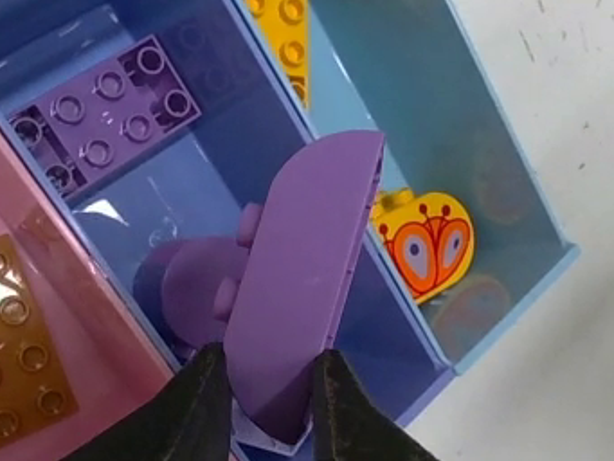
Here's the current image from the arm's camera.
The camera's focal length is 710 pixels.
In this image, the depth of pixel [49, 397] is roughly 9.1 inches.
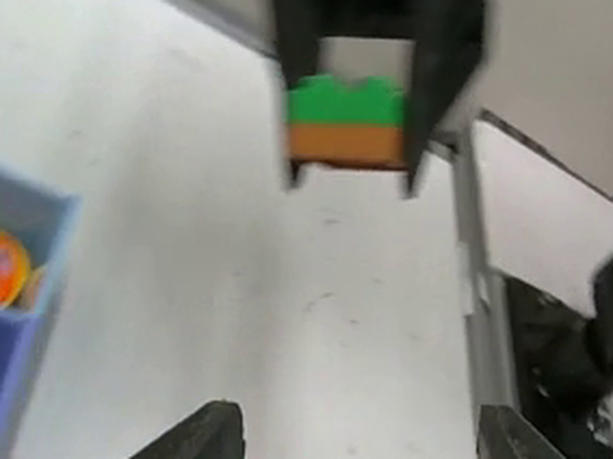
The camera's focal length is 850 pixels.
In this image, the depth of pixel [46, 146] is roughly 20.8 inches.
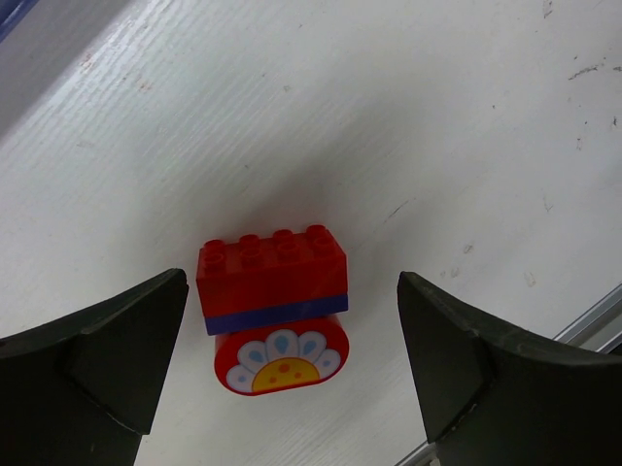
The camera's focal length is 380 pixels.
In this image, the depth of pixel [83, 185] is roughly 6.4 inches.
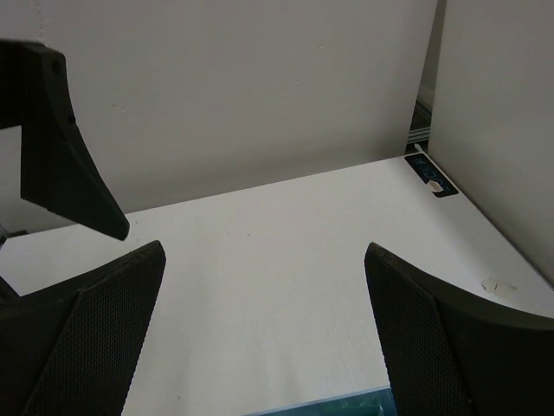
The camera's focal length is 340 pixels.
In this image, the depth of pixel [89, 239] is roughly 20.3 inches.
